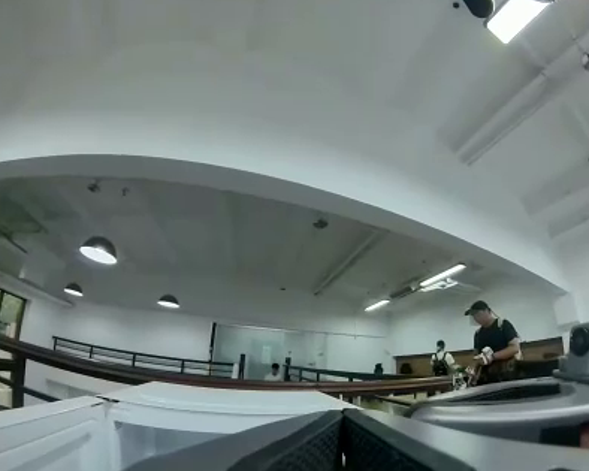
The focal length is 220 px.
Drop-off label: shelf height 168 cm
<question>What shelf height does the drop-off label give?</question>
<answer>The drop-off label gives a shelf height of 168 cm.</answer>
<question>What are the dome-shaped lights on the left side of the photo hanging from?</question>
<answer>The dome-shaped lights are hanging from the ceiling.</answer>
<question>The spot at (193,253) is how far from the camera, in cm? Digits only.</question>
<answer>507</answer>
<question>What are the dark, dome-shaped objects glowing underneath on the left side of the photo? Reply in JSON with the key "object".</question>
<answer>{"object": "pendant lamps"}</answer>
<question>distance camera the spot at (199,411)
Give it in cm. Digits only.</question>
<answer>25</answer>
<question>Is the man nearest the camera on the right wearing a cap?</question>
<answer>Yes, he is.</answer>
